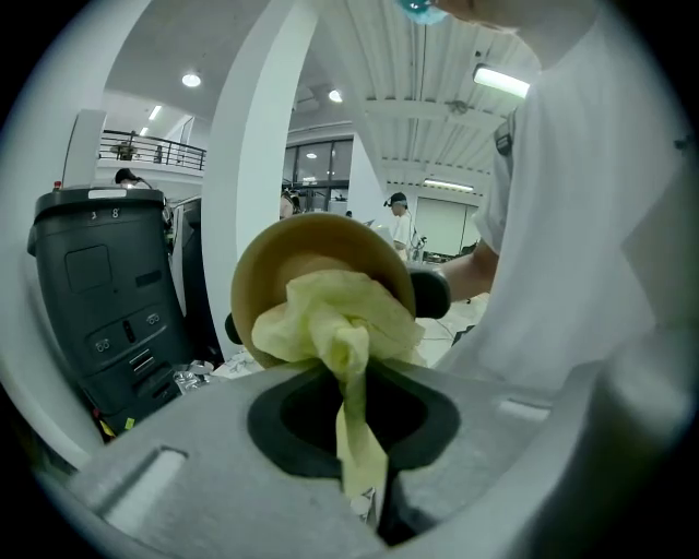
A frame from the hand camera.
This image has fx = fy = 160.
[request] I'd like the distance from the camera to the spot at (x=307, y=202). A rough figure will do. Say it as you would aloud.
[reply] Five hundred fifty-three centimetres.
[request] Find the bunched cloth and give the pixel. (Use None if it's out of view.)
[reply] (x=334, y=322)
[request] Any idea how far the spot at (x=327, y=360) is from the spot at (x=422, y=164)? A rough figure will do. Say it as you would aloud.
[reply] Four hundred twenty-eight centimetres.
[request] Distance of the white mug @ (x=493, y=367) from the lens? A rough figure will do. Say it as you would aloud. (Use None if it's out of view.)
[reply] None
